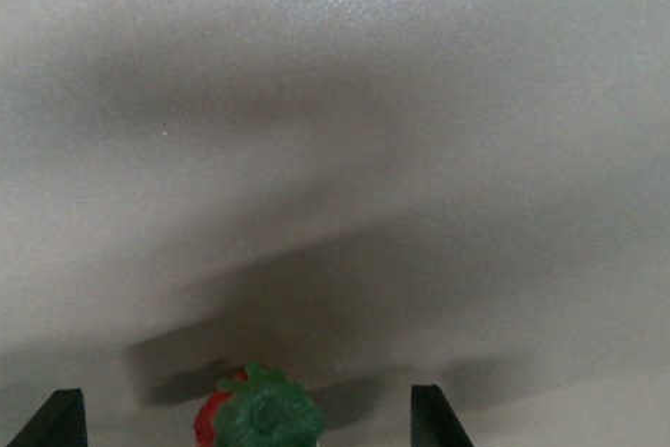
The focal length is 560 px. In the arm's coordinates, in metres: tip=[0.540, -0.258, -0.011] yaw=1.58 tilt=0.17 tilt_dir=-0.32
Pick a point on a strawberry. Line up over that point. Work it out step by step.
Strawberry: at (258, 427)
Spot straight below the gripper: (249, 396)
Offset right in the image: about 0.005 m
Offset up in the image: about 0.007 m, ignoring height (the point only appears below the landing spot because of the viewpoint)
Image right, in the arm's axes = (cos(yaw), sin(yaw)) = (cos(1.58), sin(1.58)) = (-0.009, 1.000)
Image up, in the arm's axes = (-sin(yaw), cos(yaw)) = (-1.000, -0.009)
Move = offset right * image right + offset up * image up = 0.005 * (-0.009, 1.000) + 0.007 * (-1.000, -0.009) = (-0.007, 0.005) m
New position = tip + move = (0.540, -0.258) + (-0.007, 0.005) = (0.533, -0.253) m
Distance to move = sqrt((-0.007)^2 + 0.005^2) = 0.009 m
Lined up before the move (within 0.02 m)? 0.009 < 0.02, so yes
